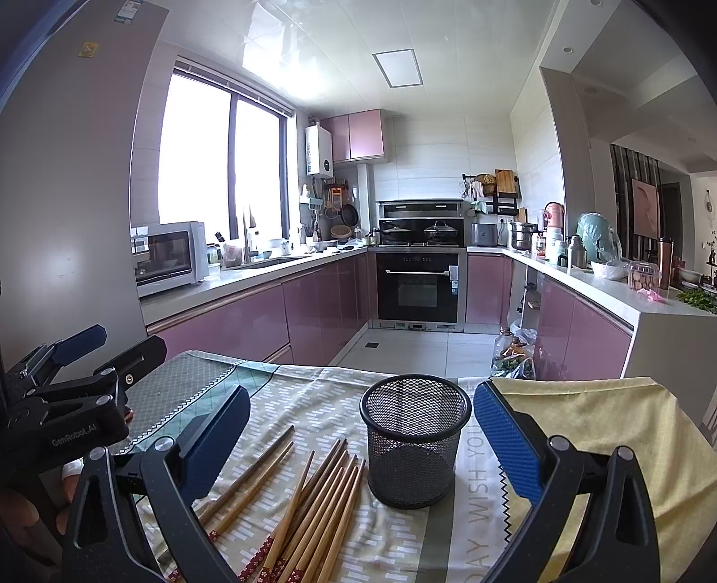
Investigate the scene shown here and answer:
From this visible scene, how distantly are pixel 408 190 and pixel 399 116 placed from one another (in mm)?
915

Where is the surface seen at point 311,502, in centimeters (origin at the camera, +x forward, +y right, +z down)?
(20.6, -4.5, 17.7)

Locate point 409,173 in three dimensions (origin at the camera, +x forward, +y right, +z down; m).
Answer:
(2.693, 0.530, -1.490)

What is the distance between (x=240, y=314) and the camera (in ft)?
3.297

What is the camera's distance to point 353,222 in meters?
2.958

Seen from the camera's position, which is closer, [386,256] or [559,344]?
[559,344]

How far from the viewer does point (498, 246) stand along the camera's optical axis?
227.7 cm

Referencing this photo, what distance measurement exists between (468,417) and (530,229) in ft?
6.882

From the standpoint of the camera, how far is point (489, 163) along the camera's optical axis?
2391 millimetres

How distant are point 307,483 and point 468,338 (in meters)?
2.355

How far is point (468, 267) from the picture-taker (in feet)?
7.494

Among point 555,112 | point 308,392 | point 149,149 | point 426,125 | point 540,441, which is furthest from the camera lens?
point 426,125

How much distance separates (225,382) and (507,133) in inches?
128.36

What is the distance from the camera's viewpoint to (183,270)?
0.899 meters

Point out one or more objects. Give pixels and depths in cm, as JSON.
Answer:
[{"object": "tabletop", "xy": [313, 403], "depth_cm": 37.1}]

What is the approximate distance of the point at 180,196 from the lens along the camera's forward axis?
1291 mm

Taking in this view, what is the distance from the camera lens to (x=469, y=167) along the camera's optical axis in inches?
97.32
